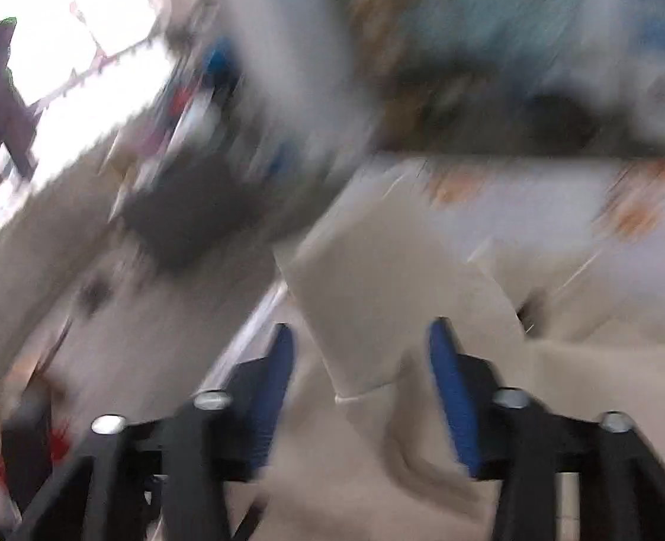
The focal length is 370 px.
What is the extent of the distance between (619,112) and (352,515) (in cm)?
198.7

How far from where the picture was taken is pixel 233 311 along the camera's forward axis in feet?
4.088

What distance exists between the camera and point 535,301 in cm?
33.7

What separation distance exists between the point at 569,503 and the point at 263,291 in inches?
45.73

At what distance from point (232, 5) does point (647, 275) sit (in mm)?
1798

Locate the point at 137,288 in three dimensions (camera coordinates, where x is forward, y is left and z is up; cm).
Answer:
(159.9, 95.2, -10.1)

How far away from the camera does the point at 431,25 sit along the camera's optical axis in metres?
1.468

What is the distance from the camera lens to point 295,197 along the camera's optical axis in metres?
1.652

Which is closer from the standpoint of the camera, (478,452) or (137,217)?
(478,452)

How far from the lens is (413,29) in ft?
5.008

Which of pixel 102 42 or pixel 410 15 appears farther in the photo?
pixel 102 42

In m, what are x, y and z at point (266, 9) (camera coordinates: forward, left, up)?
(1.256, 0.306, 1.110)

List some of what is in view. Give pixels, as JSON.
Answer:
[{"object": "sleeve cuff", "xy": [393, 307]}]

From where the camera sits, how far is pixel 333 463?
29.8cm

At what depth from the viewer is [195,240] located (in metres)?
1.500

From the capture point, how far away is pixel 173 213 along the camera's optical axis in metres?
1.388

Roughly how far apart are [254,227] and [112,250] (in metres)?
1.156

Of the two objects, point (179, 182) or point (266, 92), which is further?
point (266, 92)
